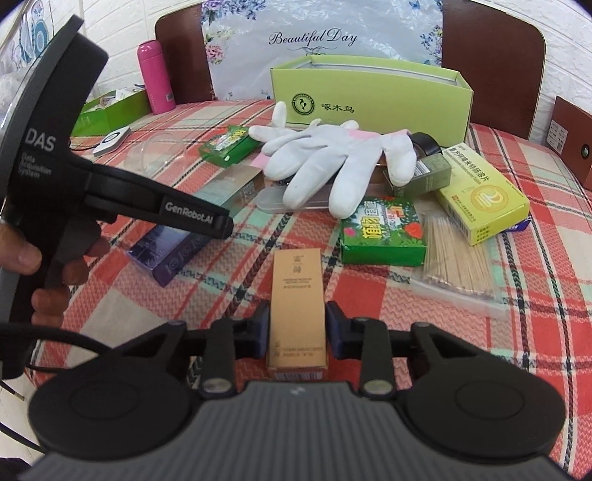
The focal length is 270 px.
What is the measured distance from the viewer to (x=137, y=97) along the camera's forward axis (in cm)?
53.2

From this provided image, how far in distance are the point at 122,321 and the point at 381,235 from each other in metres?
0.200

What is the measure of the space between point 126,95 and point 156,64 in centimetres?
14.2

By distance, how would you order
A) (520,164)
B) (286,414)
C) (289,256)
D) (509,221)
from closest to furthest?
1. (286,414)
2. (289,256)
3. (509,221)
4. (520,164)

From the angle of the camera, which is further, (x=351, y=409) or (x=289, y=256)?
(x=289, y=256)

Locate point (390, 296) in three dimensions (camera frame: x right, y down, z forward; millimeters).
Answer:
(64, 38, 176)

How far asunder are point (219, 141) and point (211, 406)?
0.331 meters

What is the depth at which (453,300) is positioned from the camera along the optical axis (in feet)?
0.544

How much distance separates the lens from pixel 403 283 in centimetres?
18.2

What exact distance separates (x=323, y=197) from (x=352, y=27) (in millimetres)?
381

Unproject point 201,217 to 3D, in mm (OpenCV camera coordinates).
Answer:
(-54, -12, 149)

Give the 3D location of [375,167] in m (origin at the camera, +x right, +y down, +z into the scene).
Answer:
(0.067, -0.061, 0.222)

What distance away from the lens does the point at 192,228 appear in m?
0.146

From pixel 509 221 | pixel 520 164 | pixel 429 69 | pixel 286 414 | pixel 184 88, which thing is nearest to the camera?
pixel 286 414

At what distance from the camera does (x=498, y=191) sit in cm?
18.9

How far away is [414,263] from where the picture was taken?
0.190 meters

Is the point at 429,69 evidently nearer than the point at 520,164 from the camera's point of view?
No

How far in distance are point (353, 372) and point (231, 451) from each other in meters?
0.111

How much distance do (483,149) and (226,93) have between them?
0.539 metres

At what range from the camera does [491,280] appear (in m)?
0.174

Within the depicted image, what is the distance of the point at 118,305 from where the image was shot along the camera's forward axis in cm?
17.7

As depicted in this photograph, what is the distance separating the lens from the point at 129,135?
0.459m

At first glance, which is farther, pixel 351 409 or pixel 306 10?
pixel 306 10
